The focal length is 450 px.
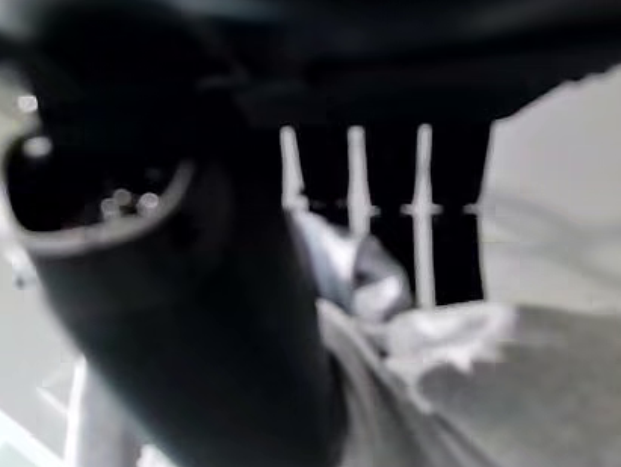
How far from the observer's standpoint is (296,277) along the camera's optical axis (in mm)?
84

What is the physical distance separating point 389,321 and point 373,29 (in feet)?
0.252

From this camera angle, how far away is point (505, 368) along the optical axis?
0.102 meters

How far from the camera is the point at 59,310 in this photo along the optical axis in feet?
0.240

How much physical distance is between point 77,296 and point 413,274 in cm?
8.9

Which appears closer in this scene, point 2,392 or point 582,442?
point 582,442

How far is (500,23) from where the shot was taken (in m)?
0.059

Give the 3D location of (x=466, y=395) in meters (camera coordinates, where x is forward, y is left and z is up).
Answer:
(0.101, -0.036, -0.037)

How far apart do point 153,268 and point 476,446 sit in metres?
0.080

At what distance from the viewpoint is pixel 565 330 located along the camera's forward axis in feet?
0.336

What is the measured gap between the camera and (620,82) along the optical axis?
20.06 inches

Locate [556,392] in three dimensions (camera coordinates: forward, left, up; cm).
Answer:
(9.9, -5.6, -3.7)

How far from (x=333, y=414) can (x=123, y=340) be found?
0.049 meters

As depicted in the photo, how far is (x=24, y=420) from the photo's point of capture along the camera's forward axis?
0.699 meters

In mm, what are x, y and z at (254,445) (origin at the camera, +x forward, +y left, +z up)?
(91, 11, -41)

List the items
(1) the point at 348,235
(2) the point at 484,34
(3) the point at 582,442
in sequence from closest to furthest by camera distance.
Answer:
(2) the point at 484,34
(3) the point at 582,442
(1) the point at 348,235

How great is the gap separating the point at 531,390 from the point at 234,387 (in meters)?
0.067

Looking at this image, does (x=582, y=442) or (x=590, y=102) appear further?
(x=590, y=102)

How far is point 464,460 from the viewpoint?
101 millimetres

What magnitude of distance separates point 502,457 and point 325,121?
8.3cm

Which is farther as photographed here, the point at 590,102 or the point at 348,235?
the point at 590,102

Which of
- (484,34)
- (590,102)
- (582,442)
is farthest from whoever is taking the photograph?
(590,102)

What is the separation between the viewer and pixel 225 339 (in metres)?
0.077
